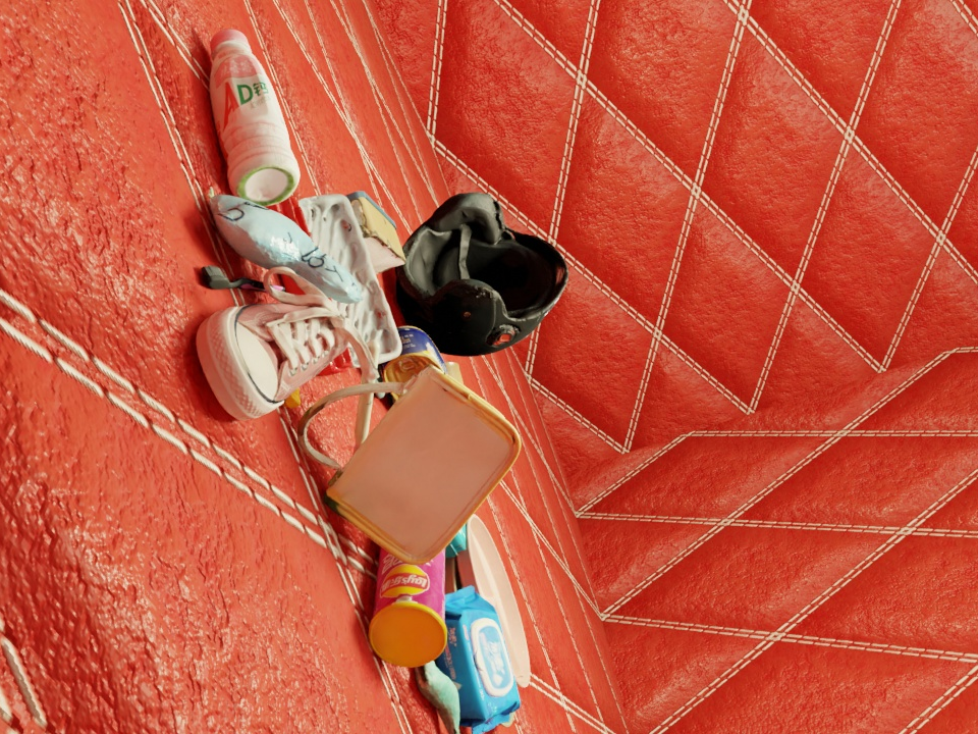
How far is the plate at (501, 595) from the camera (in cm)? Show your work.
Edge pixels: (467, 523), (529, 684)
Actual size ≈ 22.7 cm
Size in the image = √((529 - 467)² + (684 - 523)²) = 173 px
Focal length ≈ 930 px
Depth = focal length · actual size / size in the image = 930 · 22.7 / 173 = 122.0 cm
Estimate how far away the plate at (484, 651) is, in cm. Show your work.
Edge pixels: (456, 589), (493, 728)
Actual size ≈ 18.6 cm
Size in the image = √((493 - 456)² + (728 - 589)²) = 144 px
Depth = focal length · actual size / size in the image = 930 · 18.6 / 144 = 120.1 cm
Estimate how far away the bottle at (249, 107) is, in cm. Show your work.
Edge pixels: (220, 31), (272, 205)
Actual size ≈ 18.0 cm
Size in the image = √((272 - 220)² + (205 - 31)²) = 182 px
Depth = focal length · actual size / size in the image = 930 · 18.0 / 182 = 92.0 cm
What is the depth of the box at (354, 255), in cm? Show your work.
Edge pixels: (321, 194), (389, 361)
Actual size ≈ 19.5 cm
Size in the image = √((389 - 321)² + (361 - 194)²) = 180 px
Depth = focal length · actual size / size in the image = 930 · 19.5 / 180 = 100.8 cm
